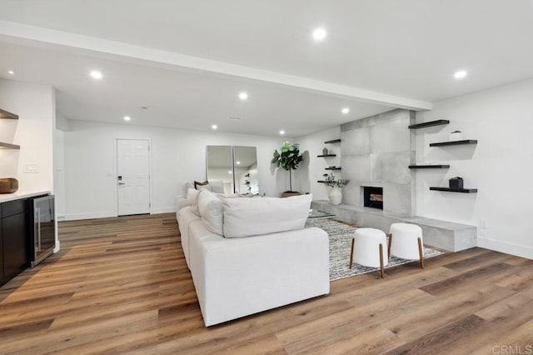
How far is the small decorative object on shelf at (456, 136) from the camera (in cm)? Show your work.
Edges: (449, 135), (463, 135)
Physical size ~ 23.9 cm
Apparent size = 463 - 449 = 14 px
Focal length ~ 240 px
Depth = focal length * physical size / apparent size = 240 * 23.9 / 14 = 409.7 cm
